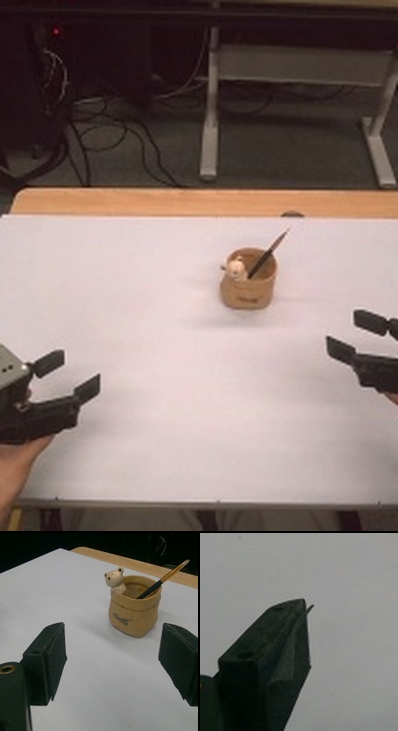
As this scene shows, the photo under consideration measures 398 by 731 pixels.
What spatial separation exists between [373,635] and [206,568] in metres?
0.144

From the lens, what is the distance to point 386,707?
0.620ft

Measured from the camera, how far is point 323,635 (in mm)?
229

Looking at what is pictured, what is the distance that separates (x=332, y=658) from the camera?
21.5 cm

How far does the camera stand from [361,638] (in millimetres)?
226

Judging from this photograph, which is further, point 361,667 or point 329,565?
point 329,565

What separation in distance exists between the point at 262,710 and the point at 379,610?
185 millimetres

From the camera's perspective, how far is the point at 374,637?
22.7 centimetres

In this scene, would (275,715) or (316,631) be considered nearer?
(275,715)

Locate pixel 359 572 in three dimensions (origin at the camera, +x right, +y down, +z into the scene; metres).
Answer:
(0.052, -0.051, 0.278)

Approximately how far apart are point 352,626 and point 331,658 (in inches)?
1.29

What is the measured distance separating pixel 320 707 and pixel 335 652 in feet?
0.138

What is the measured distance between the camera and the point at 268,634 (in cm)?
8.0

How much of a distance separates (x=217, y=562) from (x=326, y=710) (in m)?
0.162

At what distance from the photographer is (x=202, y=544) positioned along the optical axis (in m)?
0.304

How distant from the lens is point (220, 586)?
265 millimetres

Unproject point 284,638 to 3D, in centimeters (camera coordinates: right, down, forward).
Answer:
(-0.3, 0.2, 8.1)

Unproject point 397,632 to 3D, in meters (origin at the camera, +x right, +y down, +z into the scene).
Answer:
(0.071, 0.001, 0.229)

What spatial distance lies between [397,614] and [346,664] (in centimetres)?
6.4

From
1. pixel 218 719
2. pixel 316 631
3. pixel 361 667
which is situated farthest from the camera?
pixel 316 631

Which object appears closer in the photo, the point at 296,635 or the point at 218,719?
the point at 218,719

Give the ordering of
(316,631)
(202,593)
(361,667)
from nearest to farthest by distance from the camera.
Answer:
1. (361,667)
2. (316,631)
3. (202,593)

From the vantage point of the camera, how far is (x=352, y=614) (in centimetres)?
24.3
